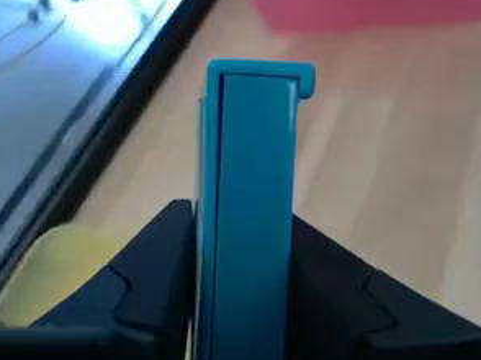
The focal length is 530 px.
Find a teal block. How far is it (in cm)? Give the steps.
Position in the image: (247, 192)
Opposite edges: (197, 236), (290, 245)
Apparent size = sqrt((290 - 197)^2 + (245 - 236)^2) = 93 px
True size ≈ 1.4 cm
Distance = focal length * true size / apparent size = 530 * 1.4 / 93 = 8.0 cm
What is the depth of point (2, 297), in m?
0.262
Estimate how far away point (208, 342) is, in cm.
7.9
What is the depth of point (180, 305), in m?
0.073
